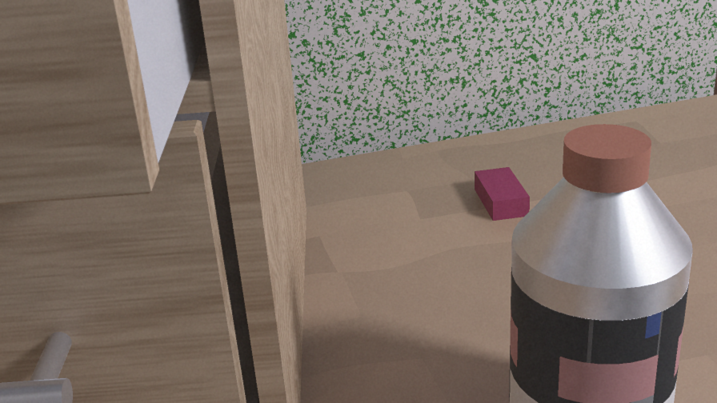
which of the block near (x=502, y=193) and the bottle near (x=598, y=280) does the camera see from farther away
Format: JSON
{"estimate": "block"}
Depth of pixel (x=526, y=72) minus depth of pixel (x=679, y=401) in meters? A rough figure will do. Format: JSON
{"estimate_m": 0.28}
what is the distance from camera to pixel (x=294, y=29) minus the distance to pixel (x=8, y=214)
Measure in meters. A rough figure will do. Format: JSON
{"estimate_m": 0.32}
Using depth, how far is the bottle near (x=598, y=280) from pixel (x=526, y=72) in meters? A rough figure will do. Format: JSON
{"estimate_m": 0.39}
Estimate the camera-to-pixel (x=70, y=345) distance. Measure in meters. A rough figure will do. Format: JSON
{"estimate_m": 0.31}
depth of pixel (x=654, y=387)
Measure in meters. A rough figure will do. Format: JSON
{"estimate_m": 0.33}
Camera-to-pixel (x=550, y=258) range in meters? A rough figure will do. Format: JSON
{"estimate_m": 0.32}
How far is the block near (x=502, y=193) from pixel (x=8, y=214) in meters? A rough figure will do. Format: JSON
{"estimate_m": 0.32}
